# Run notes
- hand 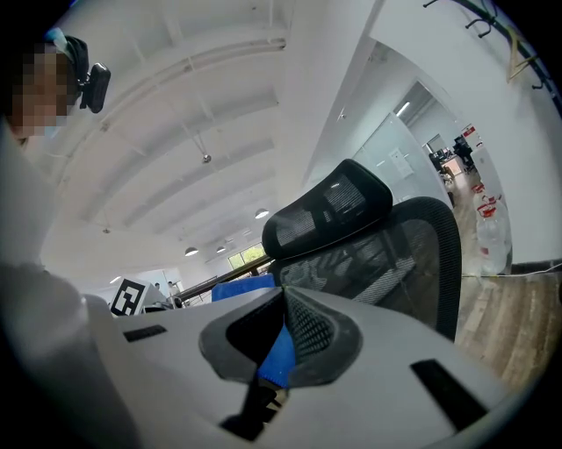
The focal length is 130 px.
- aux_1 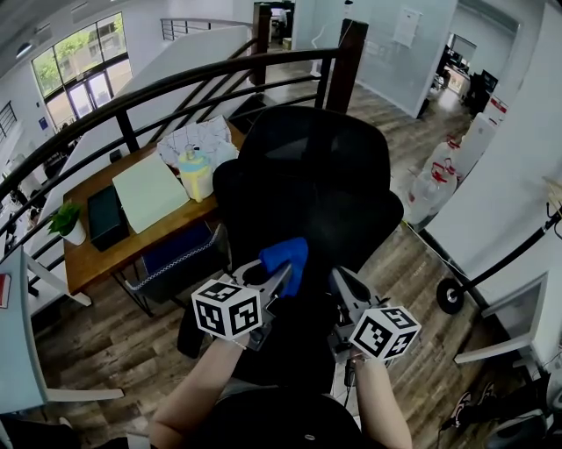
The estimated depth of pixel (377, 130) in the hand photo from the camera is 2.43 meters.
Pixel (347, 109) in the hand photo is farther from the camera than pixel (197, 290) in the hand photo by 1.12 meters.
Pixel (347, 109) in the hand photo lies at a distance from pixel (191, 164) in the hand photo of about 3.91 meters.
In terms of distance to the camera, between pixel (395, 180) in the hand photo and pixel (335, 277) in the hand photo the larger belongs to pixel (395, 180) in the hand photo.
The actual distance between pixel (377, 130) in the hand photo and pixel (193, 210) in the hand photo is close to 6.11 meters.
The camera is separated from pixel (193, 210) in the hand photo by 4.28 meters.
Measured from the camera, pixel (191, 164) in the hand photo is 2.80 meters away.
